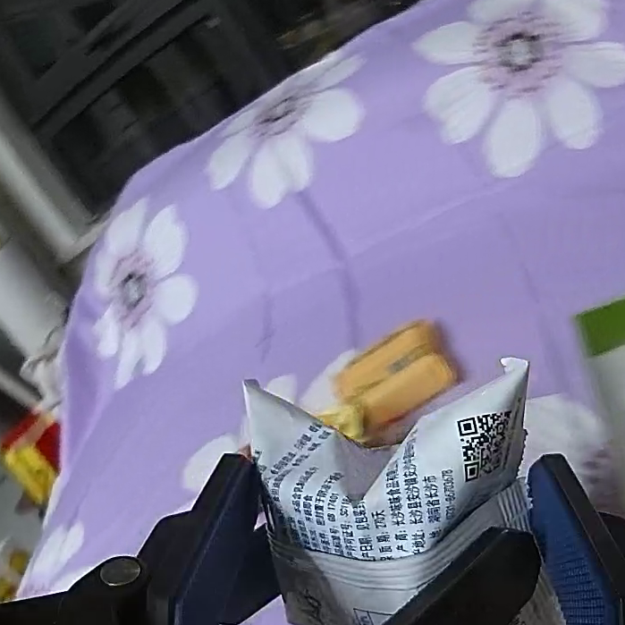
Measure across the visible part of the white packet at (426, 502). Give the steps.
Real span ≈ 5.6 cm
Opposite edges: (266, 516), (525, 494)
Span in pixels = √((525 − 266)² + (516 − 494)²) = 260 px
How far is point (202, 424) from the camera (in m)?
0.528
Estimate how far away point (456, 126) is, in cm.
56.7
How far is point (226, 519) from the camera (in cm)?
9.6
